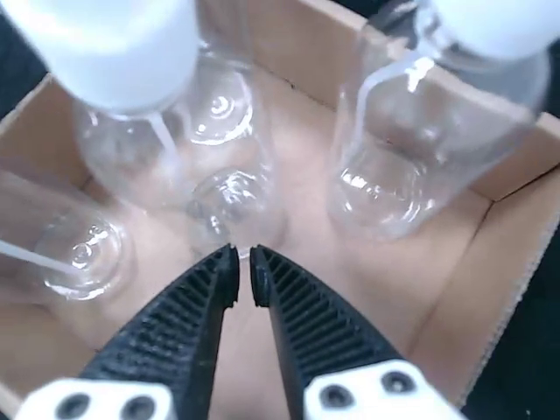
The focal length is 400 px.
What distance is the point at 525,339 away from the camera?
0.482ft

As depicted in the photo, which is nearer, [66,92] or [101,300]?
[66,92]

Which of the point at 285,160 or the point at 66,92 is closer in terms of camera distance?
the point at 66,92

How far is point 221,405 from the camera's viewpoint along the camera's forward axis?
5.87 inches

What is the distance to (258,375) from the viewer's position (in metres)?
0.151

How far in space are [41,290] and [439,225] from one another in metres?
0.164

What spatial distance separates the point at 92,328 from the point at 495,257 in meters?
0.151

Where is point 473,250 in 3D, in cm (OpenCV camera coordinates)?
(7.3, 1.7, 14.7)

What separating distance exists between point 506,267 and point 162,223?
0.423 feet

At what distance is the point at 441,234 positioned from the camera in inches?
6.23

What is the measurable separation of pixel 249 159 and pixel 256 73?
4.3 cm

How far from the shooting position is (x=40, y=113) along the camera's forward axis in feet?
0.446

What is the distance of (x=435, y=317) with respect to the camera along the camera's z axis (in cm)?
14.5

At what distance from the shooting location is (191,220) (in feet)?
0.557

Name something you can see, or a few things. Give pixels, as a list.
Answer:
- bottles (385,157)

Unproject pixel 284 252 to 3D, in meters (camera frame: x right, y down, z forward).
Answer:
(0.004, 0.019, 0.162)

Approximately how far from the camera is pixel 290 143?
0.574 ft

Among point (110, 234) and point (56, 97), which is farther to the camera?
point (110, 234)
